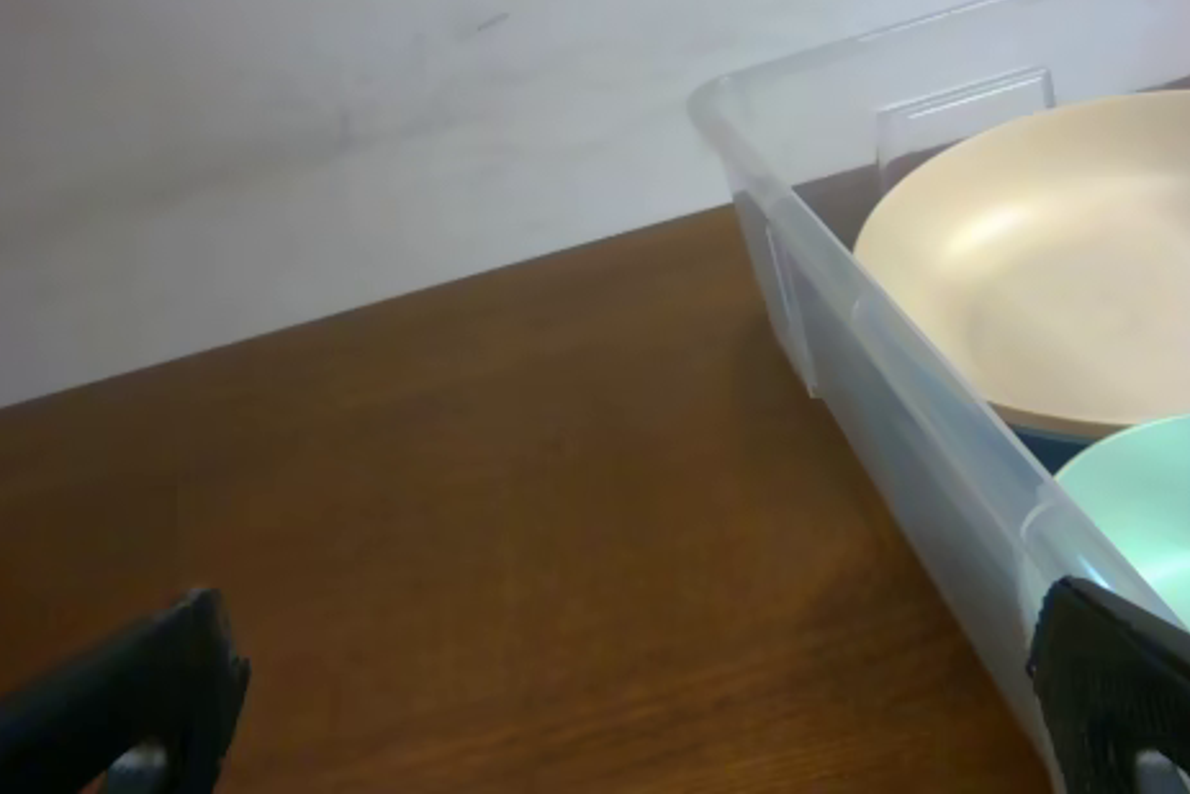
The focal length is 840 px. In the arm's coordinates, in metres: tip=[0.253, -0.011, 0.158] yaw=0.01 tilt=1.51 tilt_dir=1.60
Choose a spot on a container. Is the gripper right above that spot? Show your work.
Container: at (900, 394)
Where the gripper would land: below the picture
Error right in the picture ≈ 0.049 m
Error up in the picture ≈ 0.091 m
Picture right, in the arm's axes = (cos(yaw), sin(yaw)) = (cos(0.01), sin(0.01)) = (1.000, 0.010)
Picture up, in the arm's axes = (-sin(yaw), cos(yaw)) = (-0.010, 1.000)
Move = error right * picture right + error up * picture up = 0.049 * (1.000, 0.010) + 0.091 * (-0.010, 1.000) = (0.048, 0.091) m
Goal = tip + move = (0.253, -0.011) + (0.048, 0.091) = (0.301, 0.080) m
Distance to move = sqrt(0.048^2 + 0.091^2) = 0.103 m
Lined up (within 0.02 m)? 0.103 >= 0.02, so no
